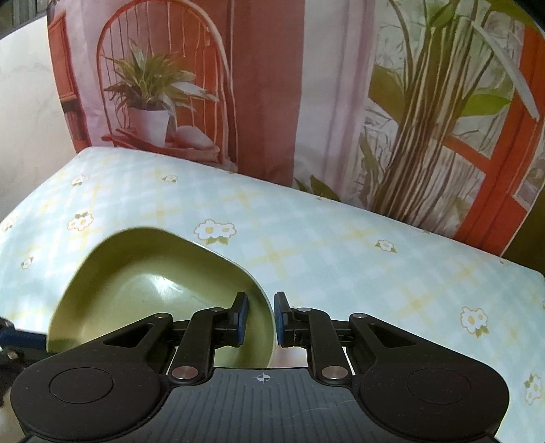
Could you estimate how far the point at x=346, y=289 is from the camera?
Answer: roughly 9in
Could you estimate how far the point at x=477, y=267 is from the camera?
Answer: roughly 9in
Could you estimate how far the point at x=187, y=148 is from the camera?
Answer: roughly 19in
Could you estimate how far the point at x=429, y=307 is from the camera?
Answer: roughly 8in
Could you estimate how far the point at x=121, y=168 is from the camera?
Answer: roughly 15in
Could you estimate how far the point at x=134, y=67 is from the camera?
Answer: roughly 15in
